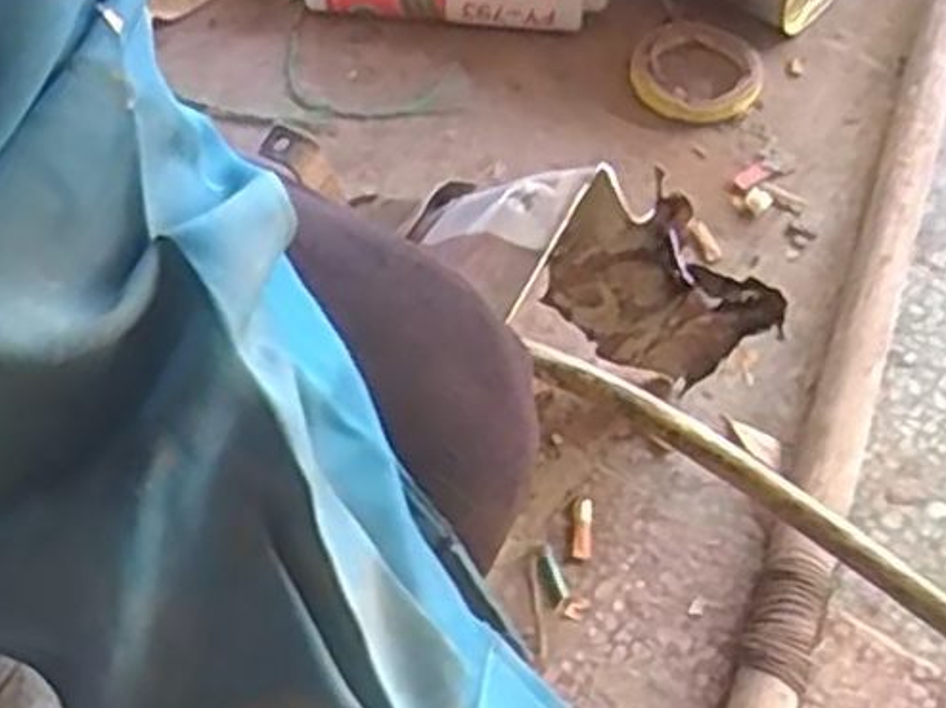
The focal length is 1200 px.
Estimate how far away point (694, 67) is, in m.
0.859
